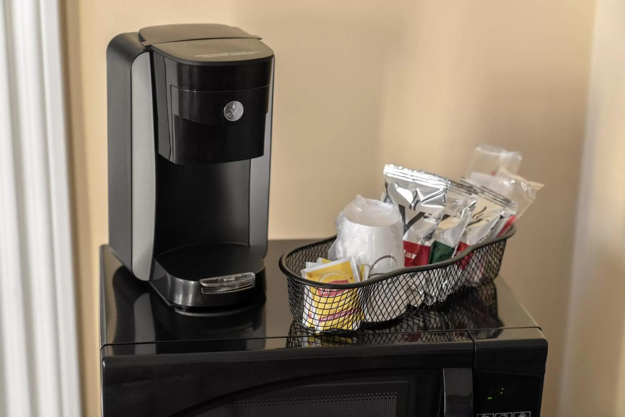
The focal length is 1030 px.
Does the yellow sugar packet at (332, 298) stretch wider than 0.026 m? (yes/no) Answer: Yes.
The plastic-wrapped cup at (374, 251), length end to end? Report lengths in m. Reply in plain English. Answer: Approximately 0.121 m.
If you measured the black single-serve coffee maker with a tape, what would you get along its longest side? Report lengths in m. Reply in plain English. Answer: Approximately 0.283 m.
Can the hand, opened 0.2 m, get around the black single-serve coffee maker? (yes/no) Answer: Yes.
how wide would u say the plastic-wrapped cup at (374, 251) is
Report lengths in m. Reply in plain English. Answer: roughly 0.071 m
